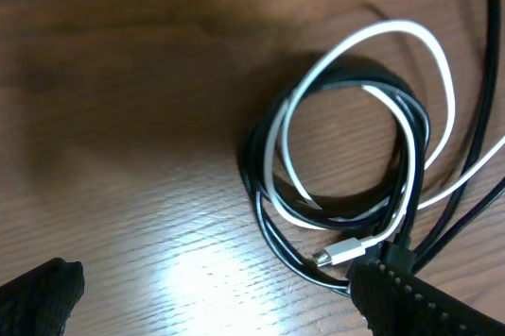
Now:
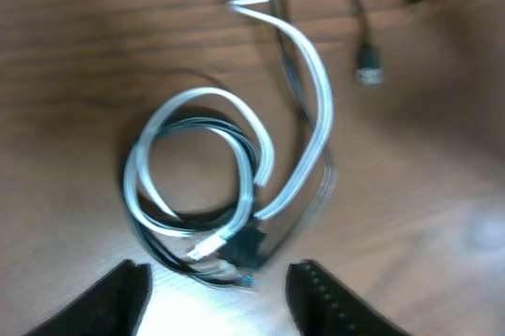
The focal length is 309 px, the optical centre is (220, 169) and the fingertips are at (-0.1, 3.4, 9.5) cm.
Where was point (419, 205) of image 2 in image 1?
out of view
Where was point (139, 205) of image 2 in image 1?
[271, 188]
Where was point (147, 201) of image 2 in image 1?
[282, 183]
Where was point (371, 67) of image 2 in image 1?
out of view
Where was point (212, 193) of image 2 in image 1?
[360, 173]
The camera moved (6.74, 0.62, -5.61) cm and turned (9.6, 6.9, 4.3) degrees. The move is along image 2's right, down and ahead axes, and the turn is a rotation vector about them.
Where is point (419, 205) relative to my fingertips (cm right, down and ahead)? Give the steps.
In image 1: out of view, so can't triangulate
Depth ≈ 28.2 cm
Right of the camera ≈ 18.4 cm
Down from the camera ≈ 3.3 cm
From the fingertips = (right, down, depth) − fingertips = (18.4, 3.3, 28.2) − (-0.1, 3.4, 9.5) = (18.5, -0.1, 18.7) cm
Between the fingers? no
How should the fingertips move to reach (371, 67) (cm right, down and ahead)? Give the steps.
In image 1: out of view, so can't triangulate
Depth ≈ 27.0 cm
Right of the camera ≈ 13.4 cm
Down from the camera ≈ -9.0 cm
From the fingertips = (right, down, depth) − fingertips = (13.4, -9.0, 27.0) − (-0.1, 3.4, 9.5) = (13.5, -12.4, 17.5) cm
Between the fingers? no
